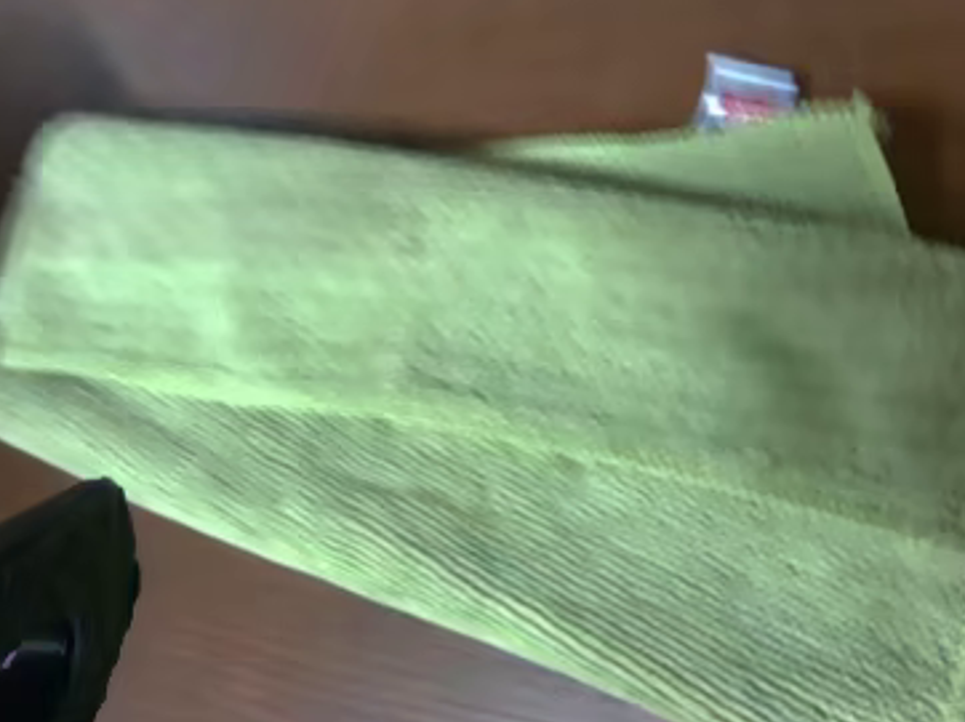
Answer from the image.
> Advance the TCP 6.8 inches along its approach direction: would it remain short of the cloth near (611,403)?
no
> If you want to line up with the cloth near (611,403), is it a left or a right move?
right
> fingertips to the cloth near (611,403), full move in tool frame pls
right 0.6 inches, down 1.9 inches, forward 3.8 inches
